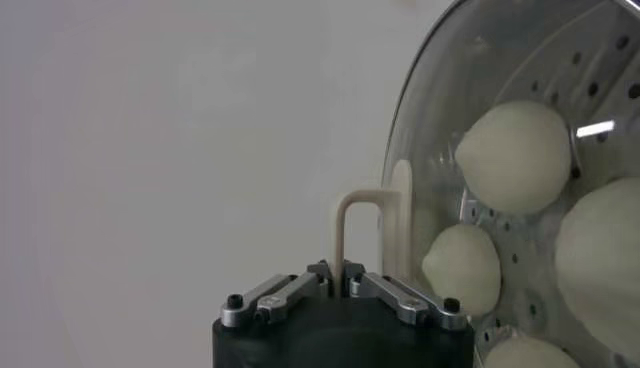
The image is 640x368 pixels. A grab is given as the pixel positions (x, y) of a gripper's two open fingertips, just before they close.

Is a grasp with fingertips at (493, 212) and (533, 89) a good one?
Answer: Yes

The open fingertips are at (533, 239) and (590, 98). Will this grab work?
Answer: No

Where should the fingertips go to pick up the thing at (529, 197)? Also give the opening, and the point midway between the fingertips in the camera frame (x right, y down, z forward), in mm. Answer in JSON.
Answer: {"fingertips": [[495, 214], [539, 89]], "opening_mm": 87, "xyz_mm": [130, -19, 219]}

